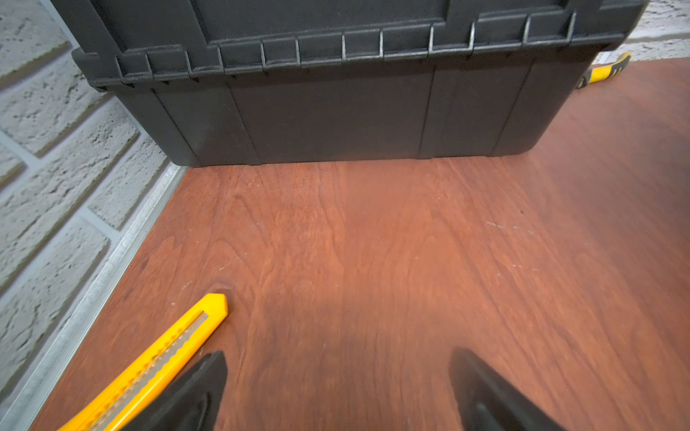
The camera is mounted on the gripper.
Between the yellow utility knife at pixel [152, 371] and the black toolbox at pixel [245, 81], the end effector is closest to the yellow utility knife.
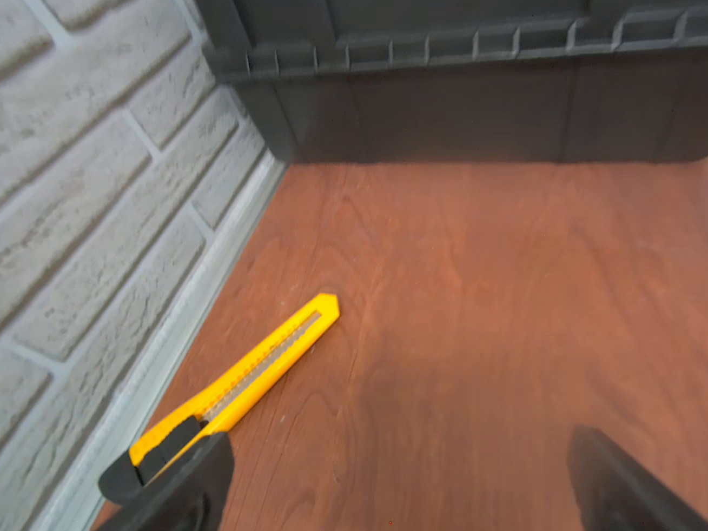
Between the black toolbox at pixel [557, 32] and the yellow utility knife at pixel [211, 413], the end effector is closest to the yellow utility knife.
